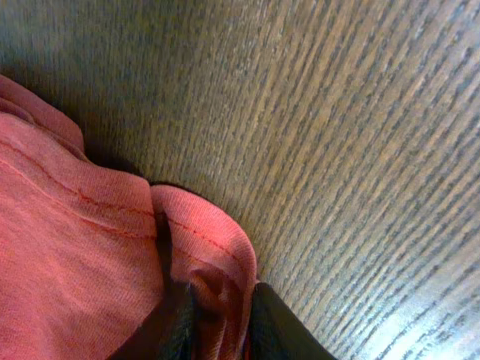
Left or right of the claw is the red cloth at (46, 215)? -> Left.
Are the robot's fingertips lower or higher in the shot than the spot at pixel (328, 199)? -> Lower.
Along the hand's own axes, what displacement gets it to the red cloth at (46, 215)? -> 53 mm to the left, 20 mm up, 13 mm forward.
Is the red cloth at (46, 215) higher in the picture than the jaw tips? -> Yes.
